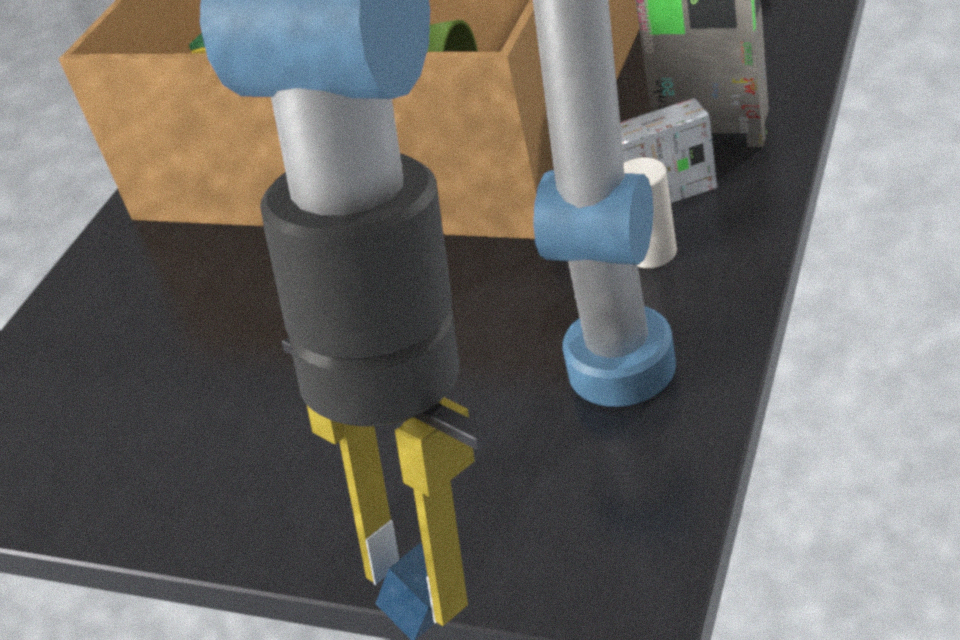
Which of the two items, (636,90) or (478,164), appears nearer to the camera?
(478,164)

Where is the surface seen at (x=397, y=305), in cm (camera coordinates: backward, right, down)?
(-52.4, -3.2, -0.6)

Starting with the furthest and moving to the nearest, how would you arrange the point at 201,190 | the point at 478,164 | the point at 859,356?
the point at 859,356
the point at 201,190
the point at 478,164

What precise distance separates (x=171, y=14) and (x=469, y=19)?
1.002ft

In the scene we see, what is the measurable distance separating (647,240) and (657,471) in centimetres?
15.1

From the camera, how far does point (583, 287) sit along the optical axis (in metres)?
0.891

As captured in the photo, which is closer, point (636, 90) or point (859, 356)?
point (636, 90)

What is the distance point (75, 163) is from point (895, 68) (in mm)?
1753

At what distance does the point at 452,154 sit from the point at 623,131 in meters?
0.135

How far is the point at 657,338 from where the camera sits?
930 mm

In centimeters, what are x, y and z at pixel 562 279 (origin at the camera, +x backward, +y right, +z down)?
(-105.4, 6.4, -3.1)

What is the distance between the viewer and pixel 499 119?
1028mm

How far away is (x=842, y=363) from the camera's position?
208.2cm

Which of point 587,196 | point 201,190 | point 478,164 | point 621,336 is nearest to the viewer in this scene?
point 587,196

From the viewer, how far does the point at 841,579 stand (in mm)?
1789

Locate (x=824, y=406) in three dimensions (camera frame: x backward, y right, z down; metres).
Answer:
(-2.024, 0.514, 0.129)

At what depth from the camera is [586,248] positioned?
2.807ft

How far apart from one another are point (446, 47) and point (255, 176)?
23.3 cm

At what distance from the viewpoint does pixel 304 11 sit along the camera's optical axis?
1.511 feet

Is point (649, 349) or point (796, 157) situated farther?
point (796, 157)

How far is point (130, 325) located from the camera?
112.1cm

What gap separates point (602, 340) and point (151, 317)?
1.349 ft

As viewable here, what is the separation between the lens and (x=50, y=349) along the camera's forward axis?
44.02 inches
